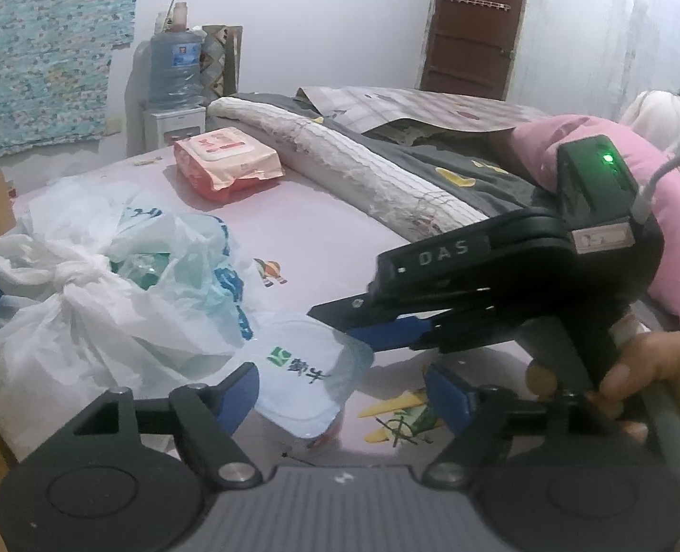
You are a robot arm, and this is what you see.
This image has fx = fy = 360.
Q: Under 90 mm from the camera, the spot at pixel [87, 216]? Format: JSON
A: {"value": false}
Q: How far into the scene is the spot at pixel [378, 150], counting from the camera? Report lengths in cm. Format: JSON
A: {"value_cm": 47.9}
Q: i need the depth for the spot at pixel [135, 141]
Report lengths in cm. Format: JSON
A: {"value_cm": 159.3}
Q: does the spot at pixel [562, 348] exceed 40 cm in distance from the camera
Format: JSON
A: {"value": false}
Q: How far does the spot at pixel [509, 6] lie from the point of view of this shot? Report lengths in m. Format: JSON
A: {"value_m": 1.862}
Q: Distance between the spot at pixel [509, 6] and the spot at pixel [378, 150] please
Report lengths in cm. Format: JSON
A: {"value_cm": 260.9}
